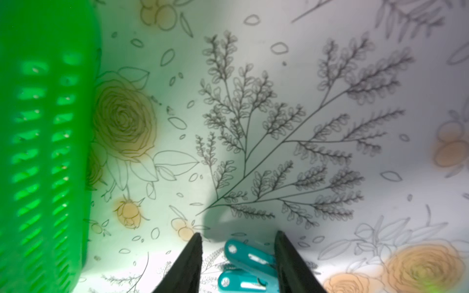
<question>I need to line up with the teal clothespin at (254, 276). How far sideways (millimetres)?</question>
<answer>Right by 10 mm</answer>
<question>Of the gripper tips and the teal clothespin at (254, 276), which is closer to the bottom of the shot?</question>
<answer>The teal clothespin at (254, 276)</answer>
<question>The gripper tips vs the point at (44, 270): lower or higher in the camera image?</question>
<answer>Higher</answer>
